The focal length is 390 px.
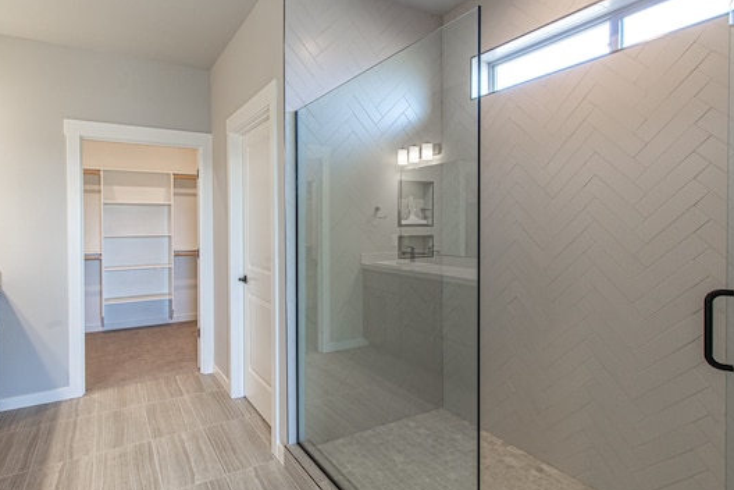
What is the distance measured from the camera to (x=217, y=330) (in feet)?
11.5

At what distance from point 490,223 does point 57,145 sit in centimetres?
337

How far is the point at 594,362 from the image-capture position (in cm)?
210

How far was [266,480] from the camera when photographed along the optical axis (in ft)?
7.00

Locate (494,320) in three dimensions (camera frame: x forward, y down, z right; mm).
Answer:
(2585, 486, 807)

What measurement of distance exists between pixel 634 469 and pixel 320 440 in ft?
5.09

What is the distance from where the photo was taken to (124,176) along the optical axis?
490 centimetres

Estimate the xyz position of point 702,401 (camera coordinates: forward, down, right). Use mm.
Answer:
(1746, 649, 1388)

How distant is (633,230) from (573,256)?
31 cm

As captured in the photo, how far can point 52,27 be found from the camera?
8.67ft

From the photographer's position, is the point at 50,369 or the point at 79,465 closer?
the point at 79,465

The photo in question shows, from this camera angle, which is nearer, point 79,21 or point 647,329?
point 647,329

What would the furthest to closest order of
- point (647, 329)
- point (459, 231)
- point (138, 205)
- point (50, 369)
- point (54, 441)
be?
1. point (138, 205)
2. point (50, 369)
3. point (54, 441)
4. point (647, 329)
5. point (459, 231)

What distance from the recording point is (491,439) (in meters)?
2.56

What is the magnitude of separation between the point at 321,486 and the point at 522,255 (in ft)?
5.56

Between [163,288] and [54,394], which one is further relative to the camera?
[163,288]

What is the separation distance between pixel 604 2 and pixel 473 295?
1658 mm

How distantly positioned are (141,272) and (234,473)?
154 inches

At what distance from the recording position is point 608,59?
201 centimetres

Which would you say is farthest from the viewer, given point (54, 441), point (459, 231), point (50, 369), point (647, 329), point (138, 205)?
point (138, 205)

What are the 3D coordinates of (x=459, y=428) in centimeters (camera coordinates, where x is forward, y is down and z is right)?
(166, 75, 37)

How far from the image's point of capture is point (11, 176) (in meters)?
2.77

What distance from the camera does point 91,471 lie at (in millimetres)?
2114
